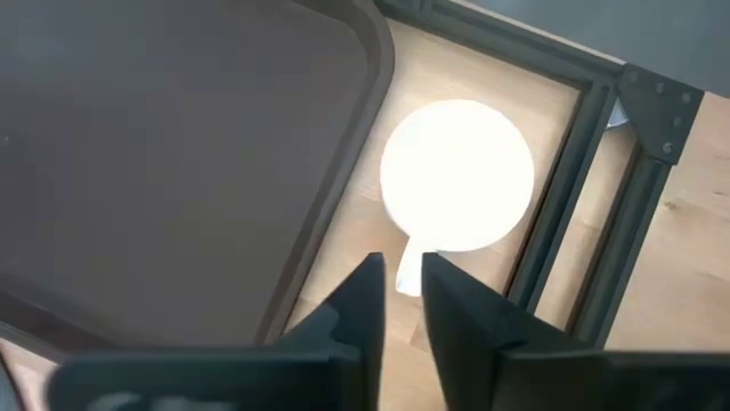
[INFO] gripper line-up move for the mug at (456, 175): 39 mm to the right, then 0 mm up
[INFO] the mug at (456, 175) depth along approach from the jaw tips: 100 mm
